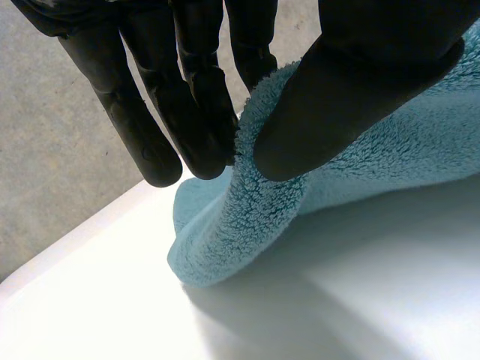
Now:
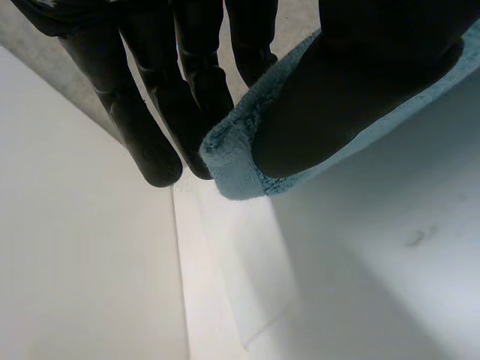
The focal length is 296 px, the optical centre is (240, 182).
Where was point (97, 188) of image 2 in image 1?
out of view
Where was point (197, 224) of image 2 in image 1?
out of view
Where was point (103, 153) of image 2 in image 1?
out of view
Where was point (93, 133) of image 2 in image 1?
out of view
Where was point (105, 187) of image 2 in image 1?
out of view
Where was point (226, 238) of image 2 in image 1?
out of view
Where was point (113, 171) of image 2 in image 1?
out of view
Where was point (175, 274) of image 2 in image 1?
out of view
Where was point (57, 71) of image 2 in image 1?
out of view
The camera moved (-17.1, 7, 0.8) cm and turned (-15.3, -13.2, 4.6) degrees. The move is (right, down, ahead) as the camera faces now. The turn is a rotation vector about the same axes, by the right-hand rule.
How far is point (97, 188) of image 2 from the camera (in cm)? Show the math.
In image 1: out of view, so can't triangulate
Depth by eye ~ 48.8 cm
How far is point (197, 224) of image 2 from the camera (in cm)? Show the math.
In image 1: out of view, so can't triangulate
Depth by eye ~ 51.9 cm
